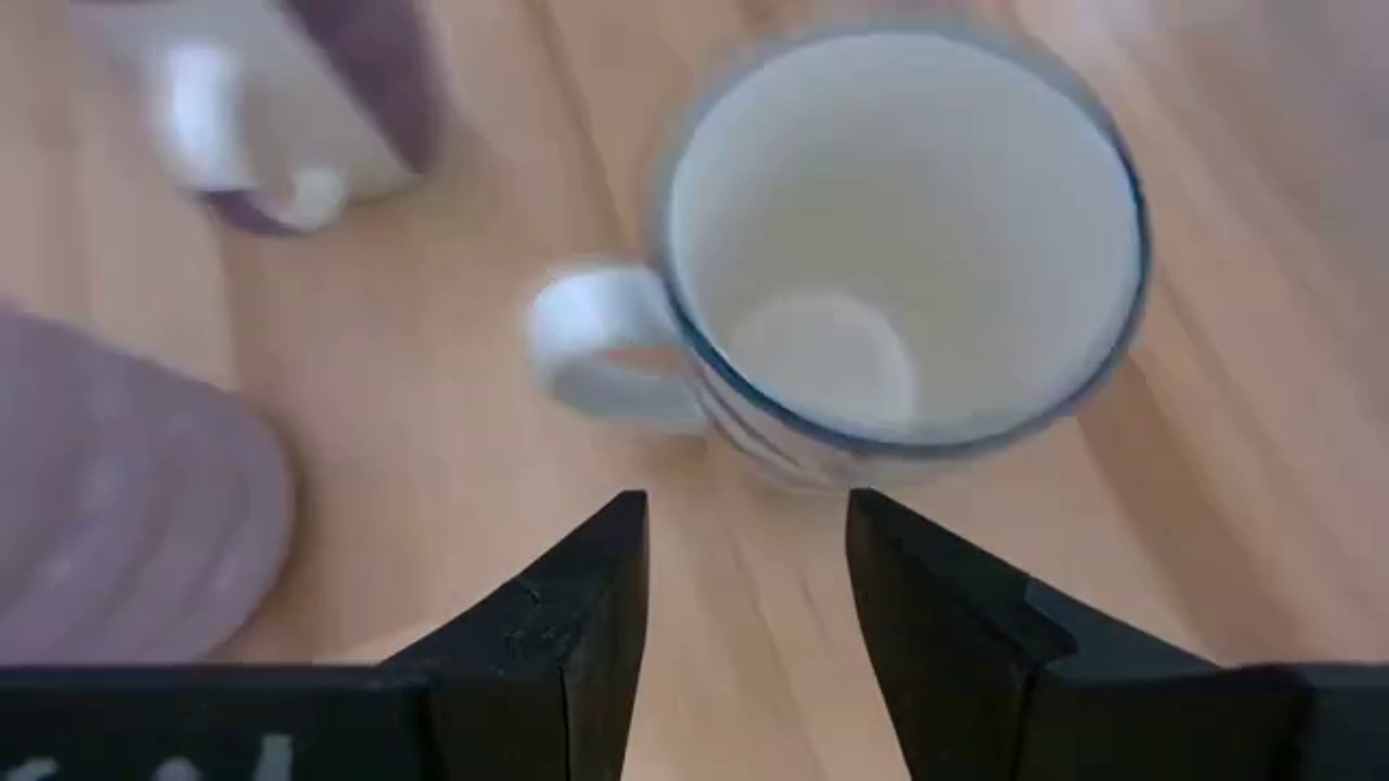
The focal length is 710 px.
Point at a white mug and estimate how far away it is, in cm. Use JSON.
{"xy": [817, 300], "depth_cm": 23.3}
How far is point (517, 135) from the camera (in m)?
0.257
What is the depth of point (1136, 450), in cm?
21.7
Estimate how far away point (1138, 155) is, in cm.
24.8
